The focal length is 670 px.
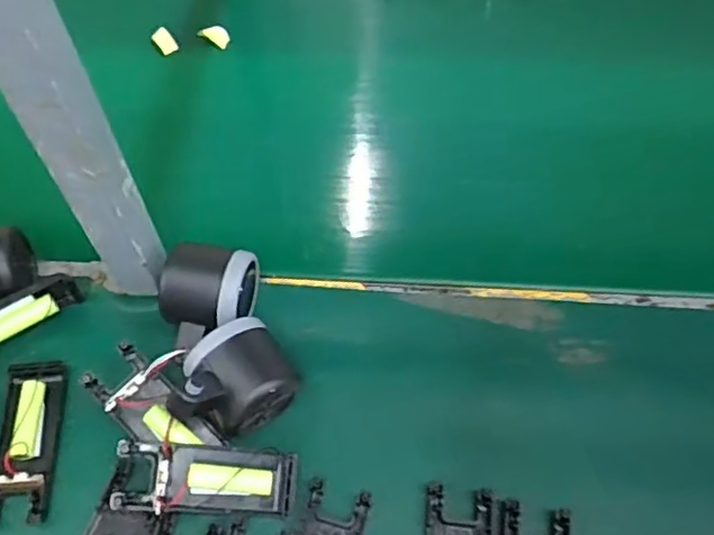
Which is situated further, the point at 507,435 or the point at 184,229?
the point at 184,229

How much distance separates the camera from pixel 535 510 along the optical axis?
41.1 centimetres

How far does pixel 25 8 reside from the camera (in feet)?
0.927

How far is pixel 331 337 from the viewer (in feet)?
1.528

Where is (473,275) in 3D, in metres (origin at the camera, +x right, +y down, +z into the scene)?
(0.182, 0.013, 1.062)

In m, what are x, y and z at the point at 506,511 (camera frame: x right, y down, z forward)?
(0.089, 0.146, 0.405)

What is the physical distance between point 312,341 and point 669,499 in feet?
0.801

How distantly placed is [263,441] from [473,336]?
16.1cm

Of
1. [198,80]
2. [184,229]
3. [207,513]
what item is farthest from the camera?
[198,80]

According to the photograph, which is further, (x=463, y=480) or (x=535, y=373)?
(x=535, y=373)

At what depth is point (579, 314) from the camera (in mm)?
486

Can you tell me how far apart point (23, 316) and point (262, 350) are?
17.8cm

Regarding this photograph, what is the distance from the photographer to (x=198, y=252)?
17.44 inches

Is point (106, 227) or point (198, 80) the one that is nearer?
point (106, 227)

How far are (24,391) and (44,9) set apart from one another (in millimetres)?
254

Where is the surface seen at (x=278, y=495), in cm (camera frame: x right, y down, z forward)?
(-4.8, 13.7, 40.4)

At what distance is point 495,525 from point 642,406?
0.127 metres

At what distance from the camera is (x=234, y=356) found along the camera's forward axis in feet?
1.320

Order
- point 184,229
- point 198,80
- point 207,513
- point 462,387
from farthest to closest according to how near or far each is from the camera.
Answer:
point 198,80, point 184,229, point 462,387, point 207,513

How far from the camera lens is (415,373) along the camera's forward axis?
17.65 inches

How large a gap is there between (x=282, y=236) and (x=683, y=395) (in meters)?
0.305

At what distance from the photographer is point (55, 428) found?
43.2 cm

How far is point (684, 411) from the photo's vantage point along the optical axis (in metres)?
0.441
